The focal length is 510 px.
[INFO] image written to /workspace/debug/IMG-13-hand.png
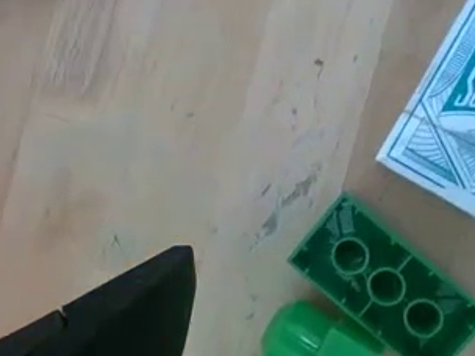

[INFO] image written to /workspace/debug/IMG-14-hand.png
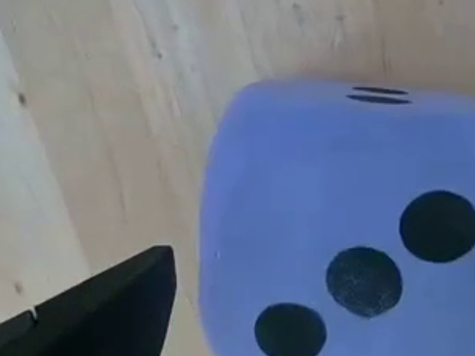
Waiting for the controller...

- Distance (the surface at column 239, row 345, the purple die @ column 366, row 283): 35 mm.
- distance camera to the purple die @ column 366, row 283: 109 mm.
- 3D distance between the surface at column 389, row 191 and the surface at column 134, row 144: 125 mm.
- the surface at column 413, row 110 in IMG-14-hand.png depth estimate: 104 mm.
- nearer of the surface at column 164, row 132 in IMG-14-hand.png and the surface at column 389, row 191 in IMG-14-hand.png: The surface at column 389, row 191 in IMG-14-hand.png.
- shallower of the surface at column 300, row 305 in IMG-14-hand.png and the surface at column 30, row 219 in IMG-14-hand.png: The surface at column 300, row 305 in IMG-14-hand.png.
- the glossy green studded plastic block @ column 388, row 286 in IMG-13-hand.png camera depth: 169 mm.
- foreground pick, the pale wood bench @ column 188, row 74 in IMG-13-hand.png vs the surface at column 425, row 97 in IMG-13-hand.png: The surface at column 425, row 97 in IMG-13-hand.png.
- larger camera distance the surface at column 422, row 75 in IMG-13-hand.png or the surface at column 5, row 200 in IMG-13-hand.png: The surface at column 5, row 200 in IMG-13-hand.png.
